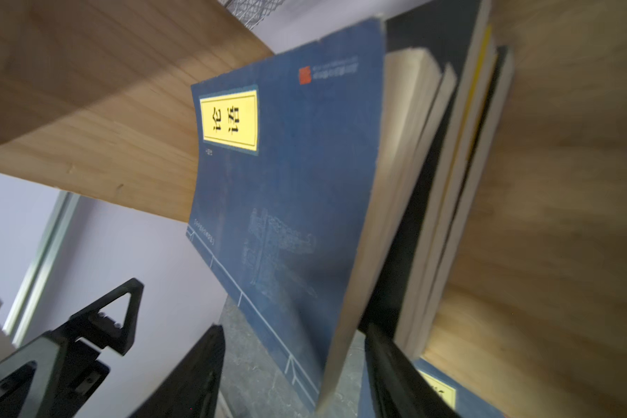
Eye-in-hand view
Operator: which direction should the gripper slide sideways so it gets closer to the yellow label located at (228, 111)?
Robot: Left.
Operator: If the book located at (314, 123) were pushed to the yellow label, would it move closer to the viewer or farther from the viewer?
Robot: Farther.
